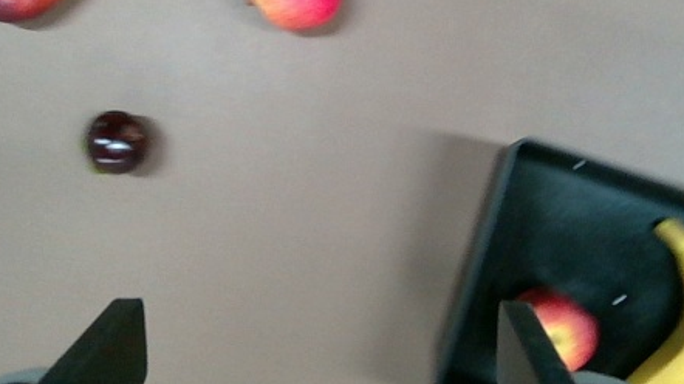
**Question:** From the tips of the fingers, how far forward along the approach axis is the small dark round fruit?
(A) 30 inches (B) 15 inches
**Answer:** B

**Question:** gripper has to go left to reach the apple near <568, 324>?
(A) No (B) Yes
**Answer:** A

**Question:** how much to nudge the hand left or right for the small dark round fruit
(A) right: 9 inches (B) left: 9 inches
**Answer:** B

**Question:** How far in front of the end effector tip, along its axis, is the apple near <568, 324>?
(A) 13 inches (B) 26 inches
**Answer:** A

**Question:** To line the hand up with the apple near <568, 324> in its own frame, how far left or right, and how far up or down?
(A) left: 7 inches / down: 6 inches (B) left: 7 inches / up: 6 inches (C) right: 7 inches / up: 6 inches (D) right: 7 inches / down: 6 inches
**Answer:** D

